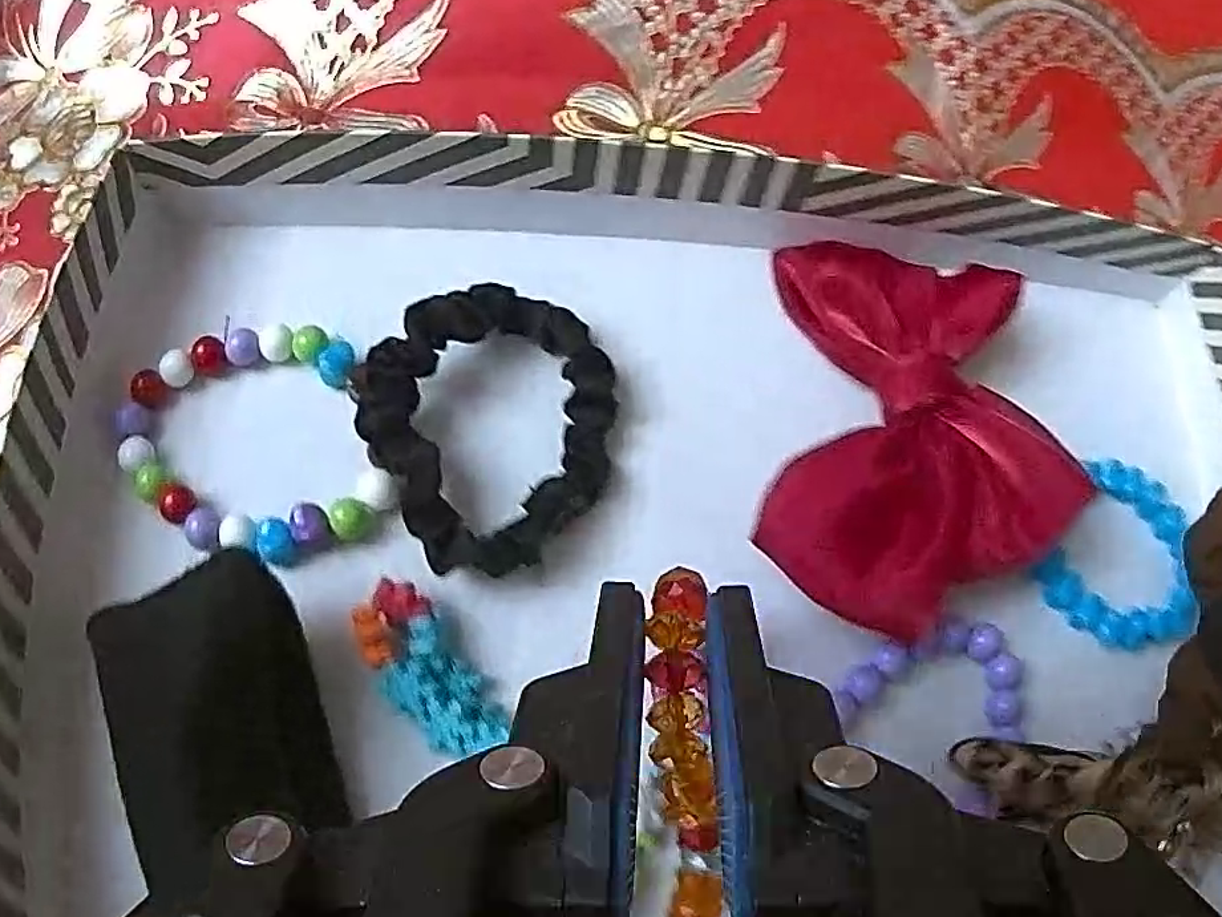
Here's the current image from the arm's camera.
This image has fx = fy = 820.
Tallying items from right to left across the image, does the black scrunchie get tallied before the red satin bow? No
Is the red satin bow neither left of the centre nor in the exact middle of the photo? Yes
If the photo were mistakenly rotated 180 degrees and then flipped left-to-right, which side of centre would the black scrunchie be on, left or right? Left
